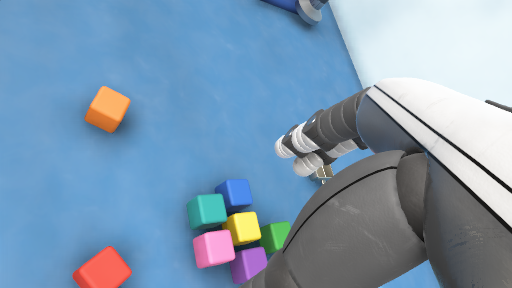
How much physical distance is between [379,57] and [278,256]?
904 mm

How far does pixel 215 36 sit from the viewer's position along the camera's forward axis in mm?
667

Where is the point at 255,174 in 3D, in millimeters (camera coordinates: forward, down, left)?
(578, 51, 1)

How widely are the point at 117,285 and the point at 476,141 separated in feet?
1.205

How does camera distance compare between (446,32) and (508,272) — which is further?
(446,32)

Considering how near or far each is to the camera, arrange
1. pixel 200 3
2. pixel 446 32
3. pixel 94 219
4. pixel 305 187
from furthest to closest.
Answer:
pixel 446 32 > pixel 200 3 > pixel 305 187 > pixel 94 219

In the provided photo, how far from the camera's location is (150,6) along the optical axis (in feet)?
1.963

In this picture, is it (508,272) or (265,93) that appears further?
(265,93)

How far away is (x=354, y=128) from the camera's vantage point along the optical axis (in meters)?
0.145

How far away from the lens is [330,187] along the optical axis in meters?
0.091

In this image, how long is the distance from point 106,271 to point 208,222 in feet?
0.439

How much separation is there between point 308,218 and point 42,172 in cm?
39.2

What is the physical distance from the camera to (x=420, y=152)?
0.089 metres

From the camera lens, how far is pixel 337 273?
0.285 feet

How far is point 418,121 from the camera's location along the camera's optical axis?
3.53 inches

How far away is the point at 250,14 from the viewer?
0.771 meters

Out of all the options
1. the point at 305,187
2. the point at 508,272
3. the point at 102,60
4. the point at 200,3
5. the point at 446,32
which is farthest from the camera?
the point at 446,32

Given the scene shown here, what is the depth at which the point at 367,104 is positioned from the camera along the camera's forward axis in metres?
0.120

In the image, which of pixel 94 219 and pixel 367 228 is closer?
pixel 367 228

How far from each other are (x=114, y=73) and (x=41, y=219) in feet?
0.742

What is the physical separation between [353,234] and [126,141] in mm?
432

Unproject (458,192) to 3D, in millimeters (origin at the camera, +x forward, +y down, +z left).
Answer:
(64, 9, -38)

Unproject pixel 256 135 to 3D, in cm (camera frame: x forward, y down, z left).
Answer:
(61.9, -1.5, -0.1)
